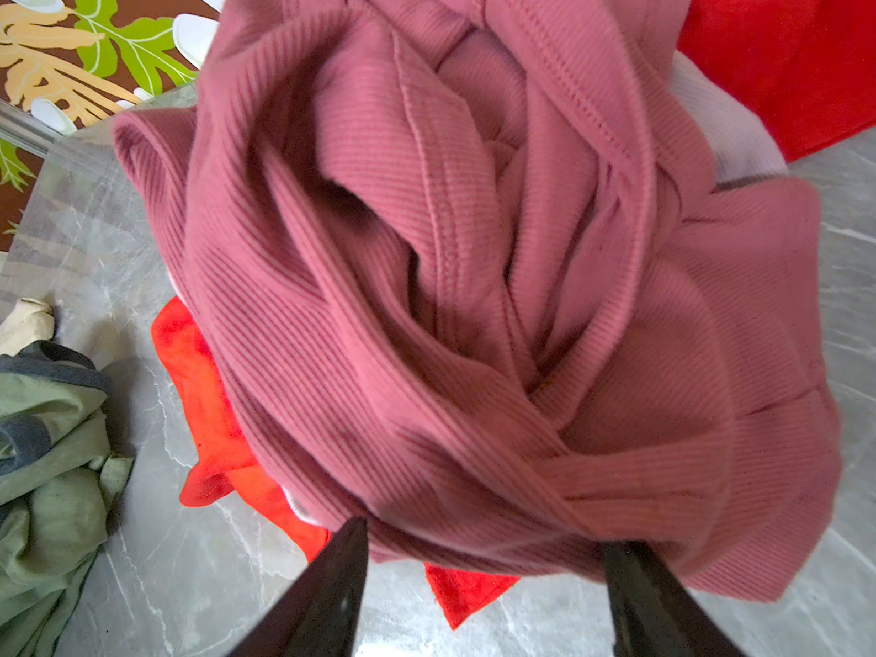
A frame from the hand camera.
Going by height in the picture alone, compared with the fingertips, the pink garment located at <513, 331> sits higher.
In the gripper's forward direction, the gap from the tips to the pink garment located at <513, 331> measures 0.03 metres.
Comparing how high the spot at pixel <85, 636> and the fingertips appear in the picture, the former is lower.
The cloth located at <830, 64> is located 0.26 metres from the end effector's fingertips.
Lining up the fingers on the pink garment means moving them 0.01 metres to the right and 0.04 metres up.
